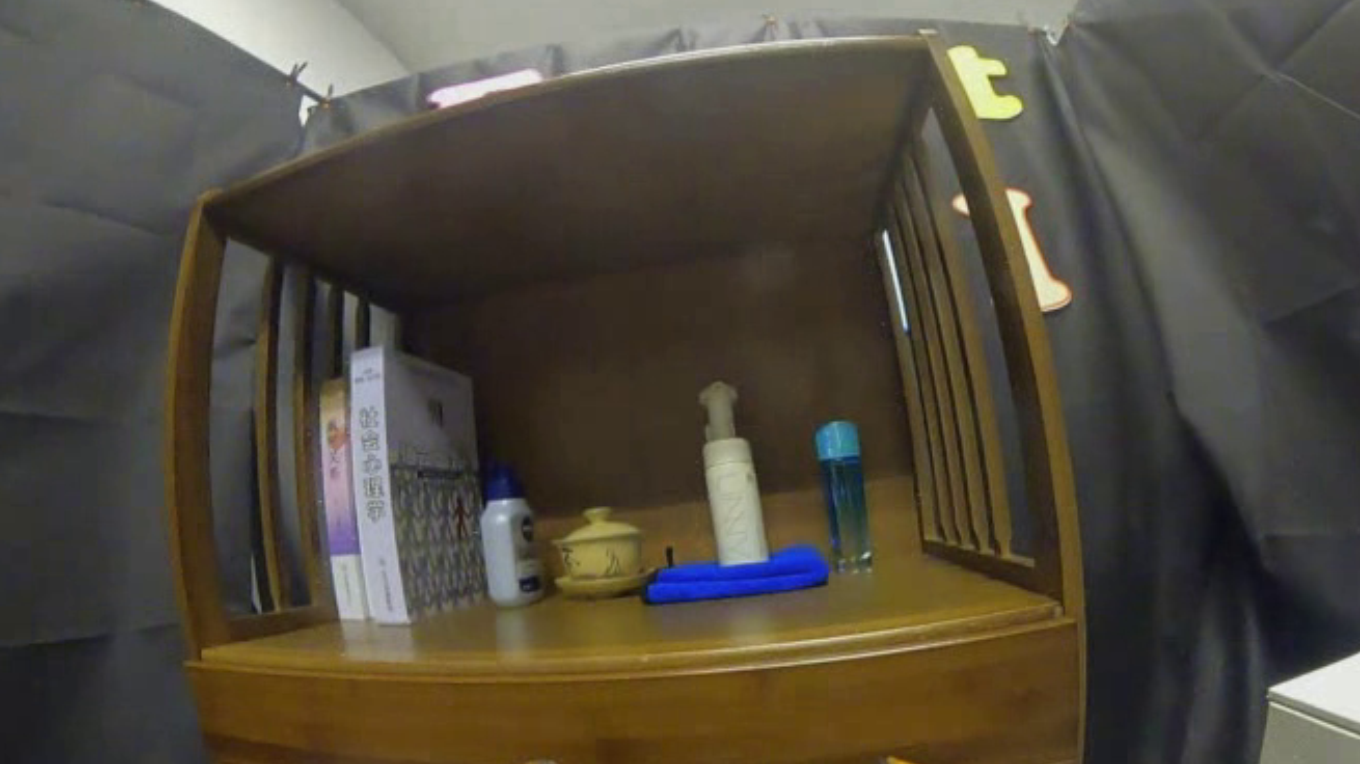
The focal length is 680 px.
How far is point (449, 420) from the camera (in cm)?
61.4
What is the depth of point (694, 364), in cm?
71.6
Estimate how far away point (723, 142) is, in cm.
46.2
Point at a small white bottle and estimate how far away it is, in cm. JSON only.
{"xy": [515, 588], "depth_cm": 56.7}
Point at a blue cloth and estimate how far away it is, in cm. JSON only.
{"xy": [792, 567], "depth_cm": 53.7}
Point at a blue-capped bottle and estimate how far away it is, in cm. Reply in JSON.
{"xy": [837, 443], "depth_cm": 62.0}
